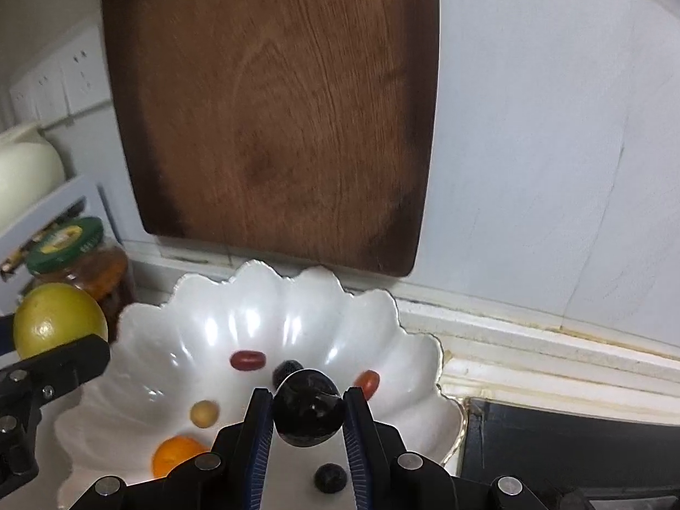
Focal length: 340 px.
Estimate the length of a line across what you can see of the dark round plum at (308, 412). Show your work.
Physical size ≈ 2.7 cm
Opposite edges: (289, 375), (323, 442)
Apparent size = sqrt((323 - 289)^2 + (442 - 375)^2) = 75 px
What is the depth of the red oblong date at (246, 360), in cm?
30.3
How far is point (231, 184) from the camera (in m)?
0.249
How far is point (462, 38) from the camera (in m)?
0.147
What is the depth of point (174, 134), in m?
0.235
